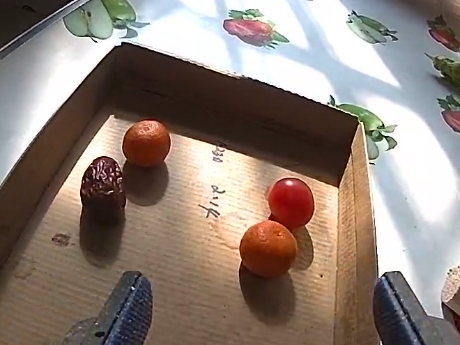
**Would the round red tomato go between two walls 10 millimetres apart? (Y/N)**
N

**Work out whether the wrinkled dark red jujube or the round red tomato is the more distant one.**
the round red tomato

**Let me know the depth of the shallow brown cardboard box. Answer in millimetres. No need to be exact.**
223 millimetres

